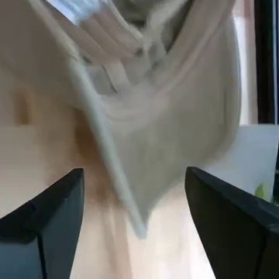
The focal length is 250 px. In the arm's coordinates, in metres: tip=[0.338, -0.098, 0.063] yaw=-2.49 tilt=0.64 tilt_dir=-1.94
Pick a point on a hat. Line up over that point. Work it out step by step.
Hat: pixel (171, 116)
Spot straight below the gripper: (71, 161)
Offset right in the image ≈ 0.093 m
Offset up in the image ≈ 0.035 m
Image right, in the arm's axes = (cos(yaw), sin(yaw)) = (cos(-2.49), sin(-2.49)) = (-0.795, -0.606)
Image up, in the arm's axes = (-sin(yaw), cos(yaw)) = (0.606, -0.795)
Move = offset right * image right + offset up * image up = 0.093 * (-0.795, -0.606) + 0.035 * (0.606, -0.795) = (-0.053, -0.084) m
New position = tip + move = (0.338, -0.098) + (-0.053, -0.084) = (0.285, -0.182) m
Length of the move = sqrt((-0.053)^2 + (-0.084)^2) = 0.099 m
Lined up to begin with (within 0.02 m)? 0.099 >= 0.02, so no
